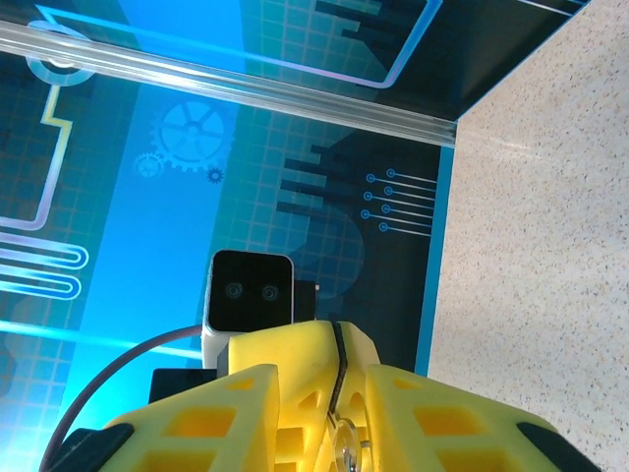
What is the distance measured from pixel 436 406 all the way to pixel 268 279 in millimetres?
132

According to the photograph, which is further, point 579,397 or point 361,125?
point 361,125

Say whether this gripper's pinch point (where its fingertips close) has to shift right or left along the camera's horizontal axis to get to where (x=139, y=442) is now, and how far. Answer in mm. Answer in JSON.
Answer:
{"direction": "left", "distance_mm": 29}

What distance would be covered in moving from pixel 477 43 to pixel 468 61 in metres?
0.04

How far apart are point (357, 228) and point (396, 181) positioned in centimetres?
12.6

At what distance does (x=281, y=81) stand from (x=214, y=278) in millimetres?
627

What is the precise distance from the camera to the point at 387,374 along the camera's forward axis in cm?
8.2

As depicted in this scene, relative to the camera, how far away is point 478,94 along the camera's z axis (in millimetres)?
653

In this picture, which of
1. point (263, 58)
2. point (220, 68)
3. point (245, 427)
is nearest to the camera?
point (245, 427)

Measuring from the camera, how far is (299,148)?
75.2 centimetres

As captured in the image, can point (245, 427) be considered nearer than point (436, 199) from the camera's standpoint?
Yes

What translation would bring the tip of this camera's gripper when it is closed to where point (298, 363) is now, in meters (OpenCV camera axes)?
(-0.006, -0.002, 0.008)

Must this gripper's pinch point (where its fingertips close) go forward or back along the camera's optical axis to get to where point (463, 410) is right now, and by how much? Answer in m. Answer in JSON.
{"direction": "back", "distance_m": 0.023}

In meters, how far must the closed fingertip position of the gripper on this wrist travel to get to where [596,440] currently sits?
0.34

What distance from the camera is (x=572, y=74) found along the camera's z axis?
42.3 centimetres

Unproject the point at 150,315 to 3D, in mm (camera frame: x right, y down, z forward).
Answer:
(-293, 133, 680)

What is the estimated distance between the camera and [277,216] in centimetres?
73.2

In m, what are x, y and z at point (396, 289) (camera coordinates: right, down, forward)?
(0.155, 0.095, 0.741)

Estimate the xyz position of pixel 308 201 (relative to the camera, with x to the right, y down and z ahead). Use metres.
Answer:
(-0.015, -0.075, 0.742)

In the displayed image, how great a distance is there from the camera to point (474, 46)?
55.0 centimetres

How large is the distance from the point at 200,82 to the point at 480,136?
1.678 ft

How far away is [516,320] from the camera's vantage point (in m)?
0.44

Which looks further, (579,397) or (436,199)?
(436,199)

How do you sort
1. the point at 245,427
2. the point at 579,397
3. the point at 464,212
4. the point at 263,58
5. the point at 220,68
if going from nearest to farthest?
1. the point at 245,427
2. the point at 579,397
3. the point at 464,212
4. the point at 263,58
5. the point at 220,68

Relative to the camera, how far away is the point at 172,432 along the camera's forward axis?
6.7cm

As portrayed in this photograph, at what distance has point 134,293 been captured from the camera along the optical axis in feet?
2.24
